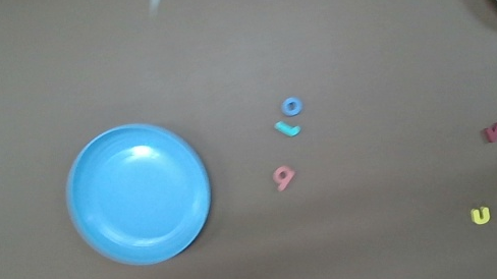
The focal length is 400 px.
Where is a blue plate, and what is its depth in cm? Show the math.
Location: (136, 186)
Opposite edges: (88, 144), (188, 244)
Size in pixels = √((188 - 88)² + (244 - 144)²) = 141 px
Physical size ≈ 19.8 cm
Depth = focal length × physical size / size in pixels = 400 × 19.8 / 141 = 56.2 cm
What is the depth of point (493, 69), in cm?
55.6
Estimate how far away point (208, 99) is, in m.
0.557
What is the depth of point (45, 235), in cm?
58.5
